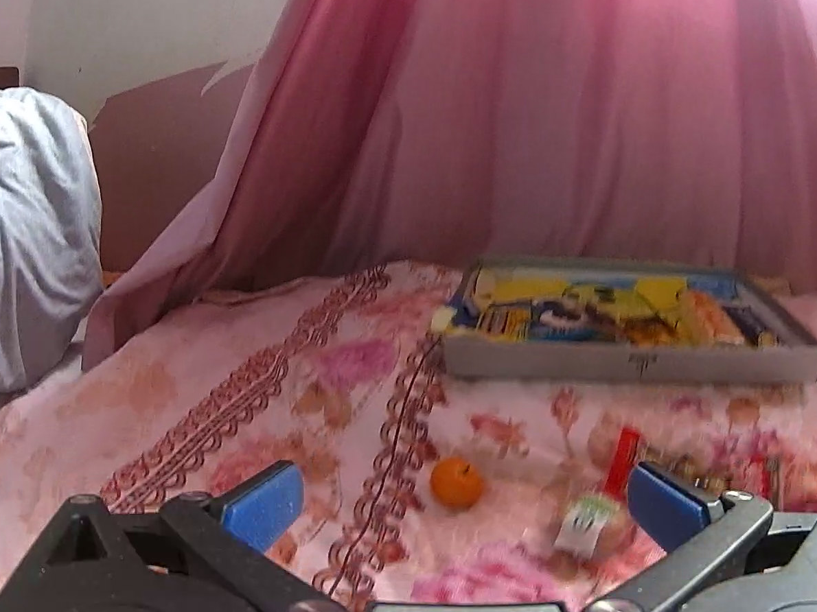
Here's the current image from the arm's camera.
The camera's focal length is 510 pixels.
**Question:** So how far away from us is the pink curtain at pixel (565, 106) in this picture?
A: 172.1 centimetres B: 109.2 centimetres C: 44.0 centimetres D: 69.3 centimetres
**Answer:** D

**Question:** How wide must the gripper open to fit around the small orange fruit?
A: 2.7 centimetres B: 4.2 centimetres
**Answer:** B

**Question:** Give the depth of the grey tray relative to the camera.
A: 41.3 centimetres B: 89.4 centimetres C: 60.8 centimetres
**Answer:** A

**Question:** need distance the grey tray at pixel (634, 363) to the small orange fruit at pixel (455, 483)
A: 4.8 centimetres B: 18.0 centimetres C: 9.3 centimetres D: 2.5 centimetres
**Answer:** B

